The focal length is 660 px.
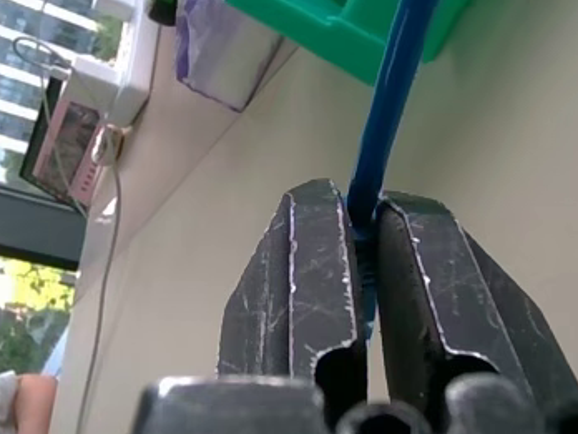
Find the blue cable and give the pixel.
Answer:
[426, 12]

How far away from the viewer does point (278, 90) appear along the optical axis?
36.0 cm

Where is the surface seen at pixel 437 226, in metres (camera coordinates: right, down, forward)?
(0.018, 0.001, 0.081)

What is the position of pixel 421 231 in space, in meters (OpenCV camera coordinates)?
(0.016, 0.002, 0.079)

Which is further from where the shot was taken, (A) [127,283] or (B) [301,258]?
(A) [127,283]

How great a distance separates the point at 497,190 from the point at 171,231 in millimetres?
318

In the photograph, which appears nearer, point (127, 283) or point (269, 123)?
point (269, 123)

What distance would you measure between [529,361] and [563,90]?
134 mm

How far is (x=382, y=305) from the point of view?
0.087 m

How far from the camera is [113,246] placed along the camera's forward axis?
0.616m

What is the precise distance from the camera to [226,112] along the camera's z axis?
16.67 inches

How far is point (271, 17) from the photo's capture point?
0.728 feet

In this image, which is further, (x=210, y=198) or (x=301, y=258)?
(x=210, y=198)

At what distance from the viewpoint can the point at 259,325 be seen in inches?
2.64

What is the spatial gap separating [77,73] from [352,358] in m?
0.587

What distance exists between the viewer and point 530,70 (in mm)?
190

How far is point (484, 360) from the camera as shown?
62 mm

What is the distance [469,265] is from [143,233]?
48.7 cm
